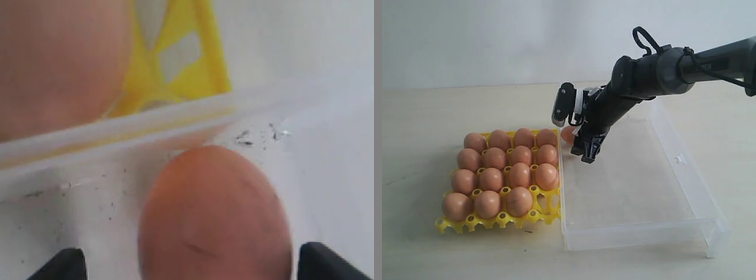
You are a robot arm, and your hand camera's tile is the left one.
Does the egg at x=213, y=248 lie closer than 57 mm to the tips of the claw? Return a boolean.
true
